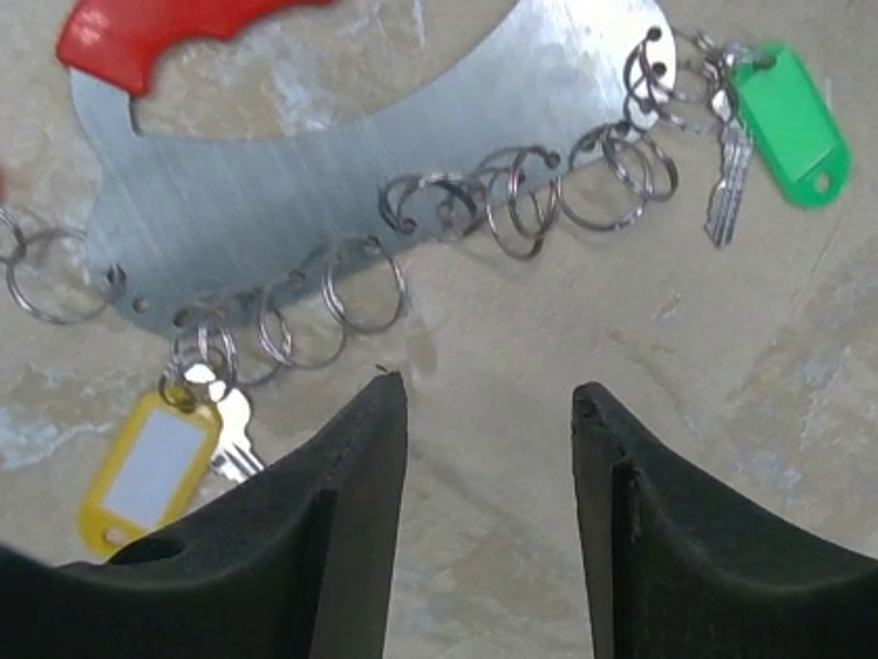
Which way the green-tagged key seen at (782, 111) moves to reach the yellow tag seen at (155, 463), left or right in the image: left.
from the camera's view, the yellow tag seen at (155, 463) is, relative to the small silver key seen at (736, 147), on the left.
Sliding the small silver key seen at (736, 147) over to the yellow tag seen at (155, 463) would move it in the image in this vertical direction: down.
